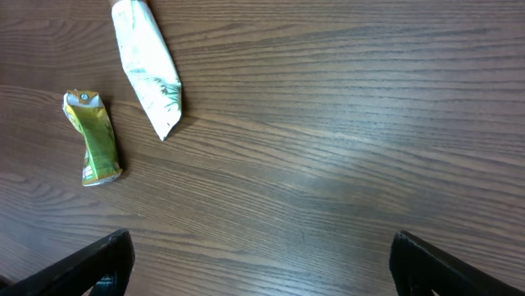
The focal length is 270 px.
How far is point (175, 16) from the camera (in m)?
0.37
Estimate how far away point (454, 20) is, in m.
0.26
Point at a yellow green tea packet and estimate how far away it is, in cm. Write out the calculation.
Location: (84, 110)
Endpoints: (80, 91), (104, 181)
Apparent size = sqrt((104 - 80)**2 + (181 - 91)**2) = 93 px
Physical size ~ 13.1 cm
Distance = focal length * physical size / apparent size = 270 * 13.1 / 93 = 38.0 cm
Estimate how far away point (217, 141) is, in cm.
35.0
